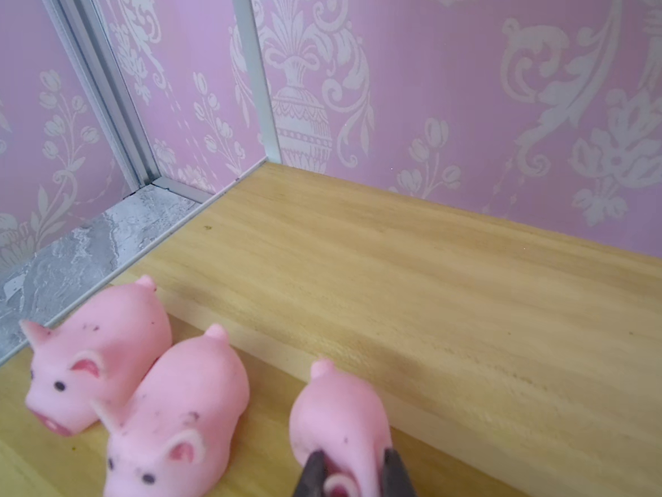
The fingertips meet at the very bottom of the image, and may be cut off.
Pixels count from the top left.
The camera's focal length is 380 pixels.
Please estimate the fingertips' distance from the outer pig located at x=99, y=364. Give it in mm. 79 mm.
